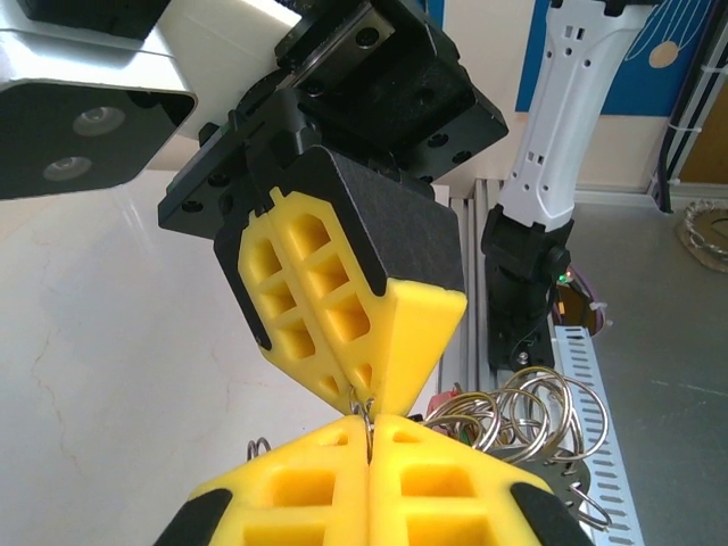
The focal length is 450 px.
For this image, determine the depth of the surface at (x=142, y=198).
It's roughly 79.3 cm from the lens.
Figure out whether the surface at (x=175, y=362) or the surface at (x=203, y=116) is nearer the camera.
The surface at (x=203, y=116) is the nearer one.
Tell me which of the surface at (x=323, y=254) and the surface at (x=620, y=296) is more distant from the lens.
The surface at (x=620, y=296), I'd say.
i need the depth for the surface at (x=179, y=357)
52.4 cm, roughly.
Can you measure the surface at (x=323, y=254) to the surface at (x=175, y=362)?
Somewhere around 47.3 cm.
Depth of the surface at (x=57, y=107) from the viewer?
Approximately 8.2 cm.
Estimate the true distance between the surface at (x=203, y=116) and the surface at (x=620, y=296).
I'd say 58.3 cm.
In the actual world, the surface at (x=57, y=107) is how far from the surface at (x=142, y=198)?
Looks like 79.3 cm.
